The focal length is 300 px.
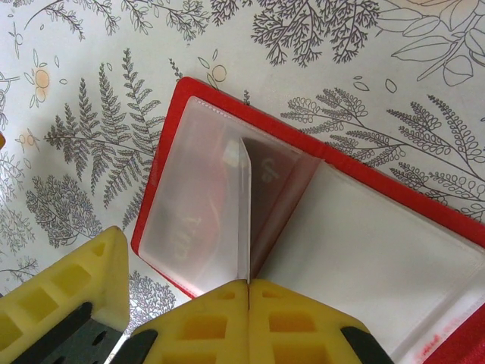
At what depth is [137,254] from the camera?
0.178 meters

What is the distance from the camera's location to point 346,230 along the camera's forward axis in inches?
4.89

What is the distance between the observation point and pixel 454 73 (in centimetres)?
10.0

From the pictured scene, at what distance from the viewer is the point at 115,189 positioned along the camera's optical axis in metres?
0.175

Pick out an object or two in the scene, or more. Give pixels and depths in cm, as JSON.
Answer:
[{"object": "dark credit card", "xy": [267, 189], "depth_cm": 12.9}]

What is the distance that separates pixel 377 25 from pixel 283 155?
0.059 m

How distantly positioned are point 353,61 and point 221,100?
0.058 metres

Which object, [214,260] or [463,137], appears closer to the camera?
[463,137]

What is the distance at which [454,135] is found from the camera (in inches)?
4.07

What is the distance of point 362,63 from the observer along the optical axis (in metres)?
0.111

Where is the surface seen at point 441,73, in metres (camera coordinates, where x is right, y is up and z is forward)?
(0.068, 0.037, 0.102)

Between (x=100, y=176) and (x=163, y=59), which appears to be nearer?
(x=163, y=59)

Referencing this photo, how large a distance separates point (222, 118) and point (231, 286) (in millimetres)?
77

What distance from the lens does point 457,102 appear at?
0.101 m

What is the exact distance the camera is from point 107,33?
156mm

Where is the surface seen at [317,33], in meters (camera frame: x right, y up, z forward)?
(0.028, 0.058, 0.115)

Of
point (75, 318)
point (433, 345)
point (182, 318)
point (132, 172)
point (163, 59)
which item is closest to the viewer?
point (182, 318)

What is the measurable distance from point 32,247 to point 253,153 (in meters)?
0.200
